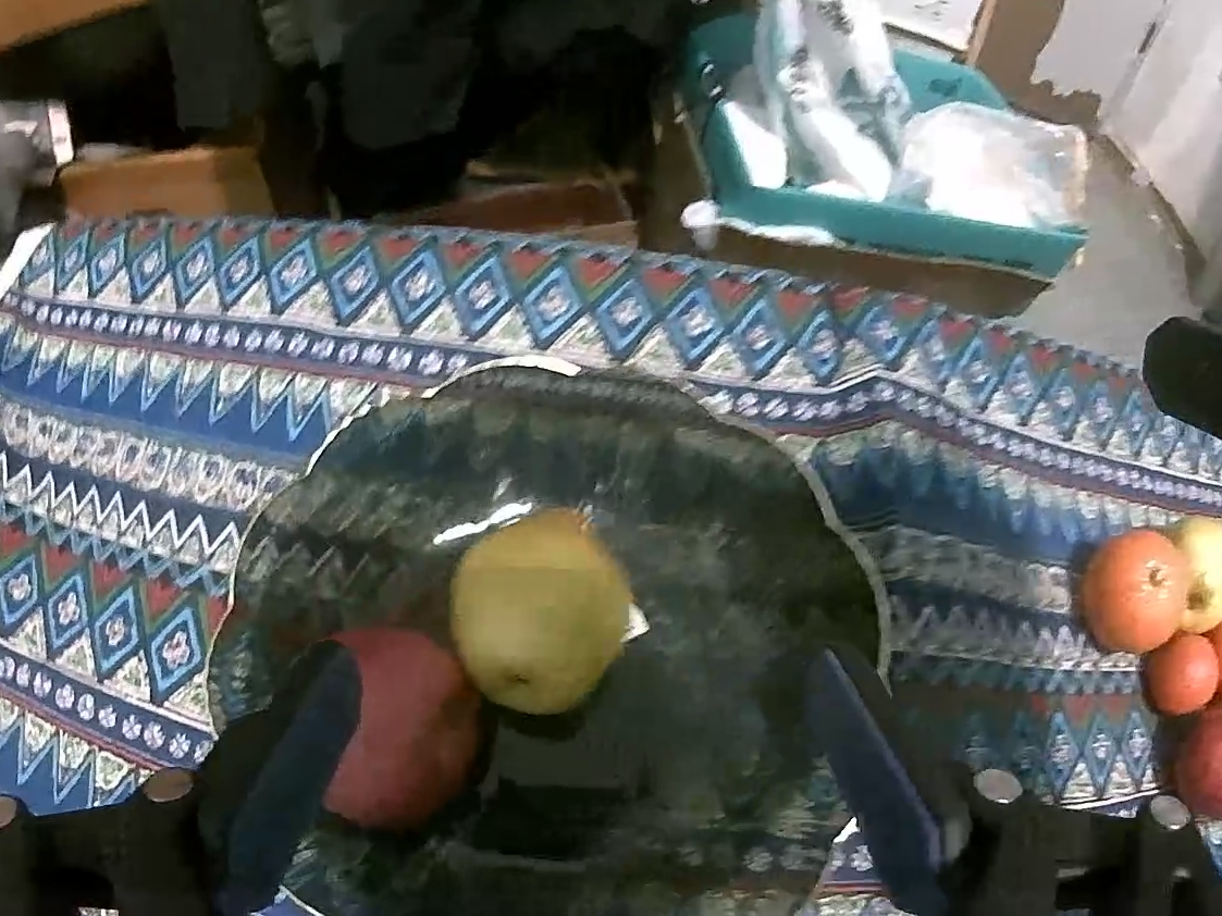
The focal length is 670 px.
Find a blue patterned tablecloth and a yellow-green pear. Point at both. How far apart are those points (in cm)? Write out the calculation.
Blue patterned tablecloth: pixel (151, 409), depth ≈ 30.2 cm
Yellow-green pear: pixel (540, 610), depth ≈ 21.4 cm
Difference in the image plane ≈ 22.9 cm
Depth difference = 30.2 − 21.4 = 8.8 cm
Total distance = √(difference in the image plane² + depth difference²) = √(22.9² + 8.8²) = 24.5 cm
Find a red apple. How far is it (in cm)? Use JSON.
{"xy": [402, 741], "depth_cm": 19.4}
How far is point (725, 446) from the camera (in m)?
0.265
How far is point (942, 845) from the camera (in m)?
0.062
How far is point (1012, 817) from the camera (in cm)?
6.1
